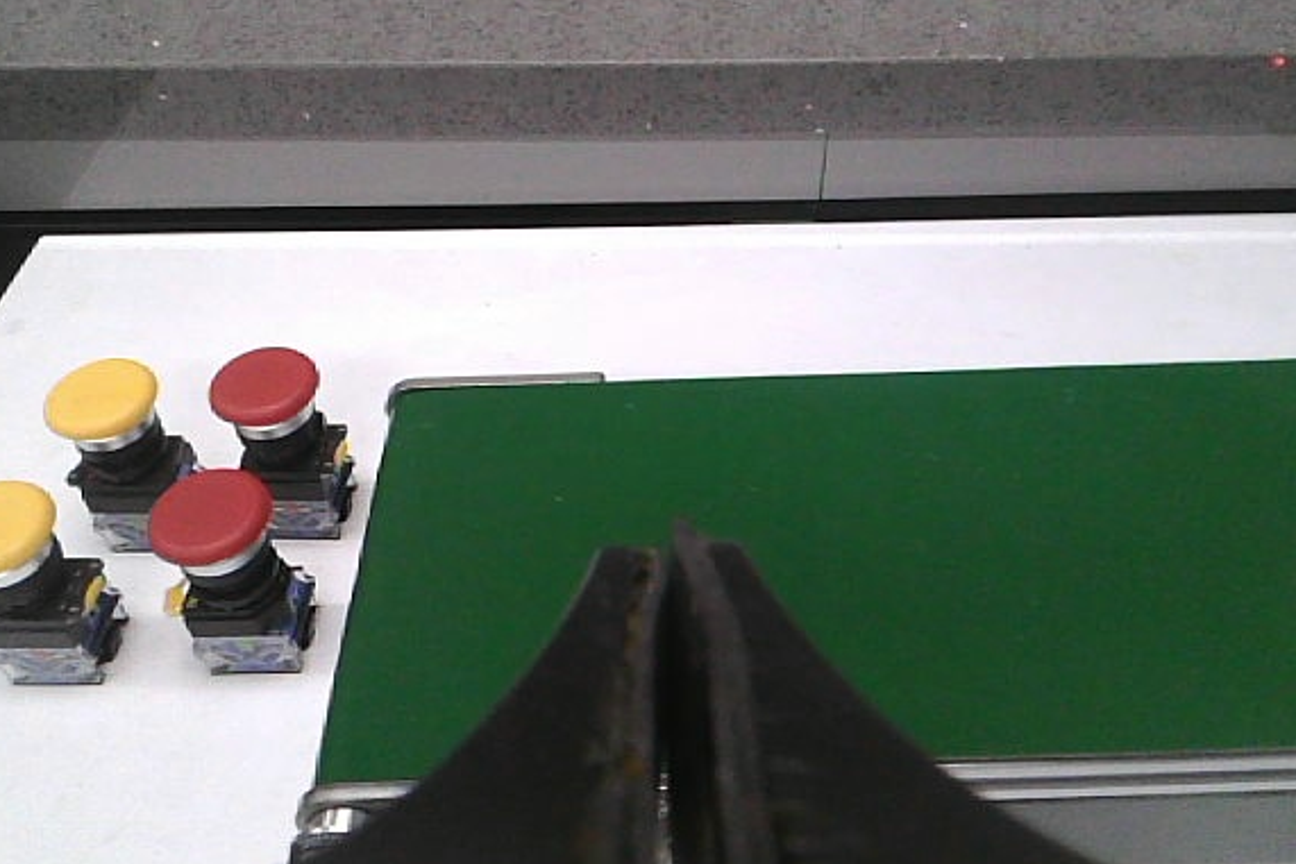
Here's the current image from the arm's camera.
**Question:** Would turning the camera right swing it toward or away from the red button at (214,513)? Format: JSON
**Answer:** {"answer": "away from"}

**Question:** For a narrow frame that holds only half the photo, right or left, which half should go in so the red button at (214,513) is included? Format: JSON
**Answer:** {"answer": "left"}

